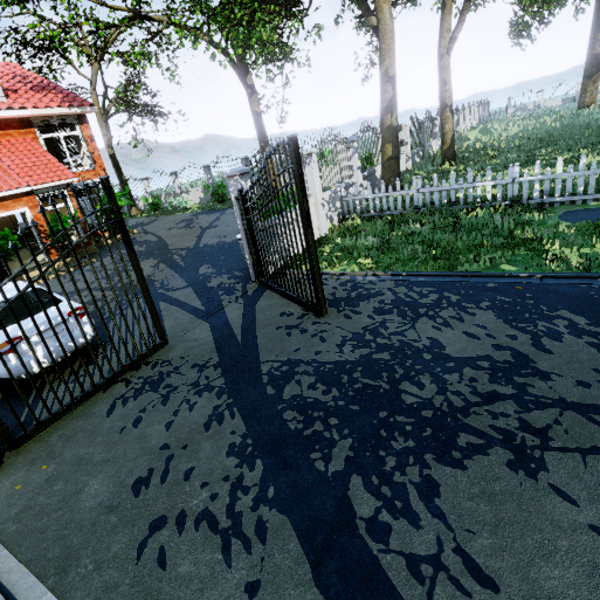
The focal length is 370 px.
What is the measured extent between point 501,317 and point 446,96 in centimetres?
1422

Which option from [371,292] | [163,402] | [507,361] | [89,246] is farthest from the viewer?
[89,246]

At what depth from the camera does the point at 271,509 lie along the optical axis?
10.8ft

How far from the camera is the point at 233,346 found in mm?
6125

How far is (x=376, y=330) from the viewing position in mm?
5805

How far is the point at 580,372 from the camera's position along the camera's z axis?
421cm

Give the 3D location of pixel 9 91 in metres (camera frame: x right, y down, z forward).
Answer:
(-12.90, -9.25, 15.89)

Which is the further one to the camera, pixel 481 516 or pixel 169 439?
pixel 169 439

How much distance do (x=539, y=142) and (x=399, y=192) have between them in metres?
11.7

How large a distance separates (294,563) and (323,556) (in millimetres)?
227

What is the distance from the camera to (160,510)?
3.46m

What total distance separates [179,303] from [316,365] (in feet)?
14.9

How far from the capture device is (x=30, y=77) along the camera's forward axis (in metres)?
18.0

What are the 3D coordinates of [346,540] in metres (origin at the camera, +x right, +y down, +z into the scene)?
(0.36, 1.86, 2.94)

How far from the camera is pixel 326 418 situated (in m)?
4.22

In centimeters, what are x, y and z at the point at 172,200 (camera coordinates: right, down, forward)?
(-857, -667, 2459)

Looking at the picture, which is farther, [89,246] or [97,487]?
[89,246]

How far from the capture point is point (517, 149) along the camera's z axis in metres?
17.9

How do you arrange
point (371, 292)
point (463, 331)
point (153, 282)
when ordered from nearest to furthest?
1. point (463, 331)
2. point (371, 292)
3. point (153, 282)

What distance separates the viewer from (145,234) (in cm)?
1890

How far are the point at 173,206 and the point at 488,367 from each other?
2505cm

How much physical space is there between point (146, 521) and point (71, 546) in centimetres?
67
